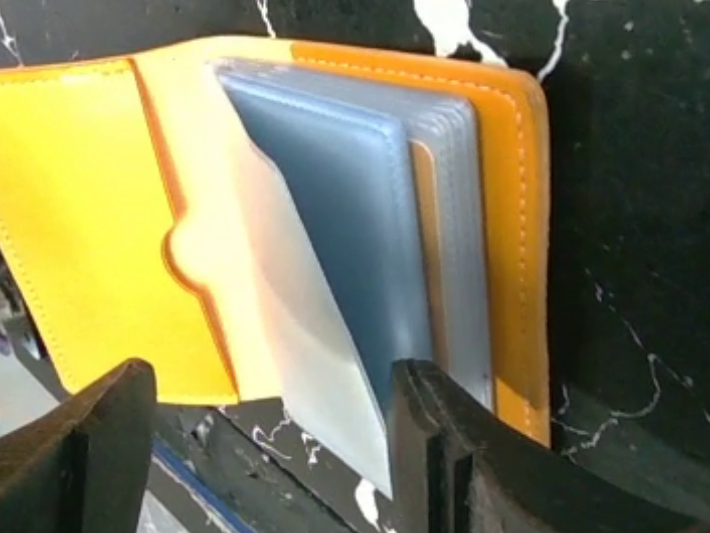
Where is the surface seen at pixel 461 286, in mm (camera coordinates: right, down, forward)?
(18, 3, 137)

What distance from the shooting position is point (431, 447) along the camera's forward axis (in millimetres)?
100

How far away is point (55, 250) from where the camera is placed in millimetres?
203

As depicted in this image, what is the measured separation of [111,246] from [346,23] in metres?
0.09

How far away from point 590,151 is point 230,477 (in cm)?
23.0

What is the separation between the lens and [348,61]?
0.14 metres

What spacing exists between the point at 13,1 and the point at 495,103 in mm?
178

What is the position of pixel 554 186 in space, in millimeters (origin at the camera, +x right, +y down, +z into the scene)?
(33, -13, 133)

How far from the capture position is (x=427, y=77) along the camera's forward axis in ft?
0.43

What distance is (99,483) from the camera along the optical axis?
0.330 ft

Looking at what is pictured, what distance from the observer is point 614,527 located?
6.7 cm

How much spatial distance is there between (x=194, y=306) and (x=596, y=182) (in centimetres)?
11.4

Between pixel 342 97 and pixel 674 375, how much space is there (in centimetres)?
7.3

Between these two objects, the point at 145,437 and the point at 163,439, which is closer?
the point at 145,437

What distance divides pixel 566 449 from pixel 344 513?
0.348 feet

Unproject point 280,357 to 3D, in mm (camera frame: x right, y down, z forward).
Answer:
(-19, 22, 195)

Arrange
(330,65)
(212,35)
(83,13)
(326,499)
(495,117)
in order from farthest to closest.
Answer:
(326,499) → (83,13) → (212,35) → (330,65) → (495,117)

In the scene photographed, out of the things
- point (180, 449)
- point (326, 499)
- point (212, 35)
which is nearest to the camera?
point (212, 35)

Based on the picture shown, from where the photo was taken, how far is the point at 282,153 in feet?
0.50

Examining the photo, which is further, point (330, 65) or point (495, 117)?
point (330, 65)

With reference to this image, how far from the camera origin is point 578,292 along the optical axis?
0.14 meters

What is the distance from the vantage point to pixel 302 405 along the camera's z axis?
19.6cm

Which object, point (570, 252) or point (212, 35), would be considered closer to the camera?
point (570, 252)
